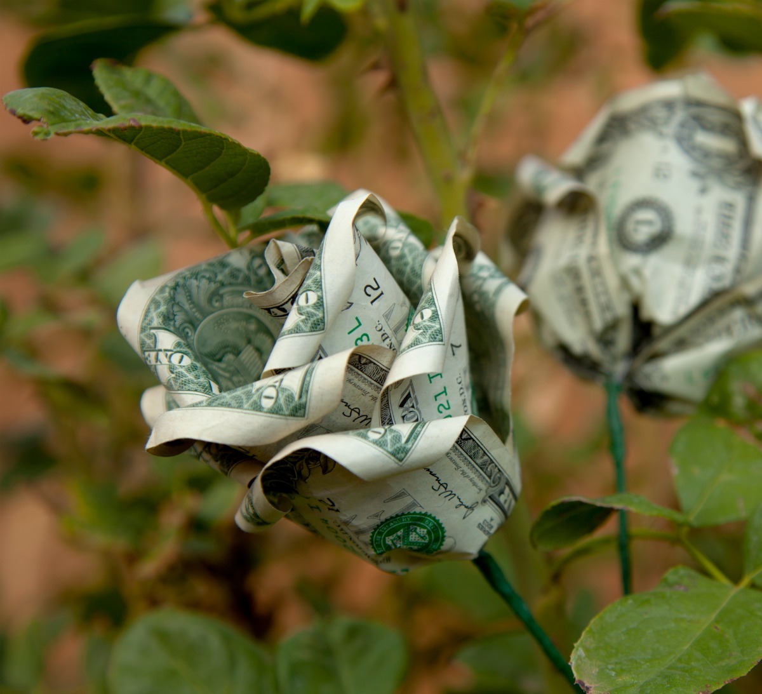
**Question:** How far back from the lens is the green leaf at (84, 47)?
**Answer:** ~0.354 m.

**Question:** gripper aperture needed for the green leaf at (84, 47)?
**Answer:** ~0.029 m.

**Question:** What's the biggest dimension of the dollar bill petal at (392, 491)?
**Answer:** ~0.061 m.

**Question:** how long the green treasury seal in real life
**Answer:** ~0.017 m.

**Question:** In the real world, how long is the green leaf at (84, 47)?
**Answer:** ~0.051 m.

